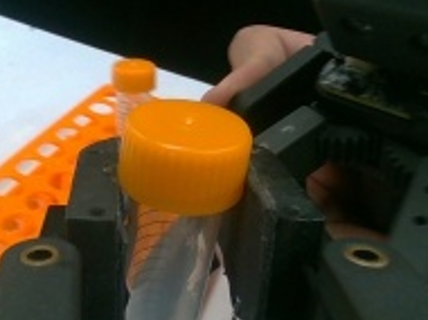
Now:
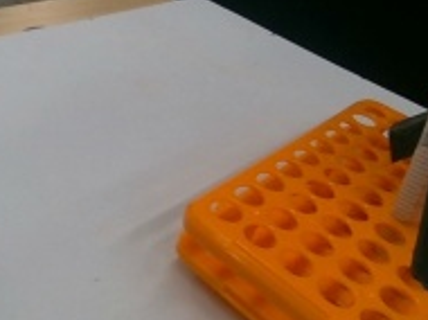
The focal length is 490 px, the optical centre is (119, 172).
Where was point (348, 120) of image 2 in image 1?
[85, 112]
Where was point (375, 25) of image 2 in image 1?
out of view
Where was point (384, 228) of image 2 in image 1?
hidden
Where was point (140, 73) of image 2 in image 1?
out of view
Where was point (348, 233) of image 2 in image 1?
hidden
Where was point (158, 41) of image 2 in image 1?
out of view
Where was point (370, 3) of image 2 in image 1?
out of view
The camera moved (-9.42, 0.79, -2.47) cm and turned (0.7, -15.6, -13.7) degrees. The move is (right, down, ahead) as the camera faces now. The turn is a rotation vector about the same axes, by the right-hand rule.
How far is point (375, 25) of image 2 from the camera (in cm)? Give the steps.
Match in image 1: out of view, so can't triangulate
Depth ≈ 106.6 cm
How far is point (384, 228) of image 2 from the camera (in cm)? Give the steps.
Match in image 1: hidden, so can't triangulate
Depth ≈ 27.9 cm
